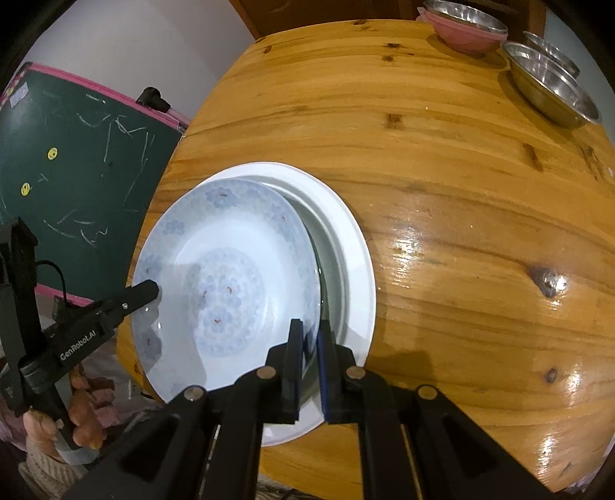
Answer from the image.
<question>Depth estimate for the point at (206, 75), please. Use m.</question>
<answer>0.764 m</answer>
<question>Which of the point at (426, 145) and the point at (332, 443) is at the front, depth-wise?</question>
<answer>the point at (332, 443)</answer>
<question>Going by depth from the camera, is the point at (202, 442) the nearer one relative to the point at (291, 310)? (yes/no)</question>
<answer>yes</answer>
